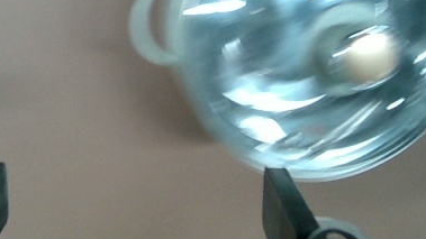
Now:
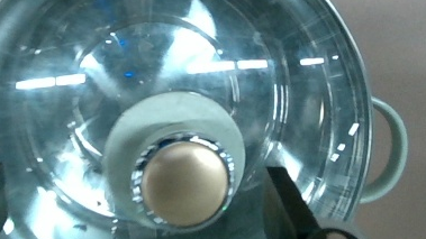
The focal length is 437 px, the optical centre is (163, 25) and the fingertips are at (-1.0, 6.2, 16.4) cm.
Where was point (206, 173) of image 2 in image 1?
[385, 51]
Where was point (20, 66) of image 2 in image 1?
out of view
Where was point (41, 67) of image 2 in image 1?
out of view
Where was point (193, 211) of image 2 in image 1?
[378, 72]
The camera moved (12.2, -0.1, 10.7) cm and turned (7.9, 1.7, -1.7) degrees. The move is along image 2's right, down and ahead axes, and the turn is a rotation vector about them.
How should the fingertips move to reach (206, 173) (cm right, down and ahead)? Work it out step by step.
In image 1: (385, 51)
Lens distortion: small
Corrected for the turn = (385, 51) rotated by (-7.9, -1.7, 1.7) degrees = (371, 118)
Disparity in x = 371 - 206 = 165 px
Pixels from centre = 371 - 163 = 208 px
Depth = (focal length · move right - pixels from centre · move ahead) / disparity = (437 · 12.2 - 208 · 10.7) / 165 = (5331.4 - 2225.6) / 165 = 3105.8 / 165 = 18.8 cm
Right of the camera = (x - centre x) · depth / focal length = (206 - 163) · 18.8 / 437 = 1.8 cm
Down from the camera = (y - centre y) · depth / focal length = (173 - 25) · 18.8 / 437 = 6.4 cm
Offset = (right, down, depth) - fingertips = (1.8, 6.4, 18.8) - (-1.0, 6.2, 16.4) = (2.8, 0.2, 2.4) cm
Between the fingers? no
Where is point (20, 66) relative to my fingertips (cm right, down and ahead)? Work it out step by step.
In image 1: out of view, so can't triangulate
Depth by eye ≈ 25.2 cm
Right of the camera = (x - centre x) · depth / focal length = (20 - 163) · 25.2 / 437 = -8.2 cm
Down from the camera = (y - centre y) · depth / focal length = (66 - 25) · 25.2 / 437 = 2.4 cm
Offset = (right, down, depth) - fingertips = (-8.2, 2.4, 25.2) - (-1.0, 6.2, 16.4) = (-7.2, -3.8, 8.8) cm
Between the fingers? no
